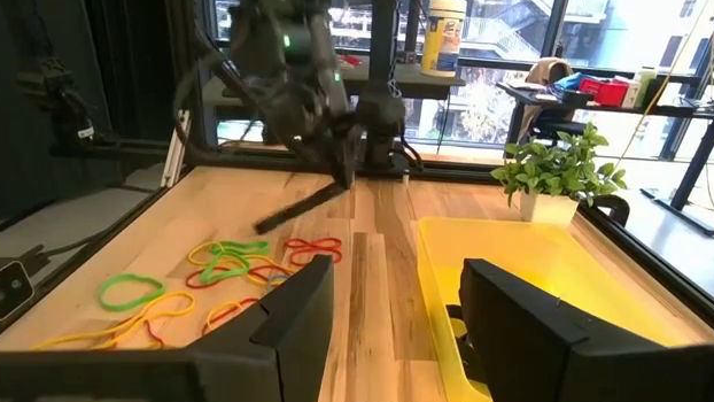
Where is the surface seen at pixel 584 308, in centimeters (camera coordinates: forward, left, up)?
(40.0, -25.1, -11.8)

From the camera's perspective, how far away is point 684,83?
320.1 centimetres

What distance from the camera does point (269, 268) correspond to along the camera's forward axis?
0.452 metres

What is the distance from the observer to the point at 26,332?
0.340 m

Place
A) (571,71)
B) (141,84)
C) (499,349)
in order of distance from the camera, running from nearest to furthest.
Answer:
(499,349)
(141,84)
(571,71)

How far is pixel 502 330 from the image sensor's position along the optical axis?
7.8 centimetres

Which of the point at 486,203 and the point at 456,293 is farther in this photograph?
the point at 486,203

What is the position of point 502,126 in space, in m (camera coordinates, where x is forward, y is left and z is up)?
(3.390, -1.339, 0.682)

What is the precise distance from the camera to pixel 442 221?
1.488 feet

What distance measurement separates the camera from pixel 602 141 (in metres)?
0.513

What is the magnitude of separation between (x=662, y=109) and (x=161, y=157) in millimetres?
2685

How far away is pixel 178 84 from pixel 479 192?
58.9 cm

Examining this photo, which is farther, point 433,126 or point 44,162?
point 433,126

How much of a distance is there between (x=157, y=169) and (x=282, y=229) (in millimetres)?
330

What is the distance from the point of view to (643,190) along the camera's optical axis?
3064 millimetres

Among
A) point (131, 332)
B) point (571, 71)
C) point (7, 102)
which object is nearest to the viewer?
point (131, 332)

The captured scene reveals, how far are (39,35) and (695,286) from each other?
40.68 inches

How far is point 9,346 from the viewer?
0.326 metres

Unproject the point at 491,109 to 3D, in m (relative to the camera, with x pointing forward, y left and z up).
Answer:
(3.351, -1.228, 0.830)

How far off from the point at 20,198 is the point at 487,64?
3377 millimetres

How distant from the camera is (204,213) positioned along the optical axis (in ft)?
1.865

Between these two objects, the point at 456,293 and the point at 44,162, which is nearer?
the point at 456,293

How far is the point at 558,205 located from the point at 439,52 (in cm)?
69.1
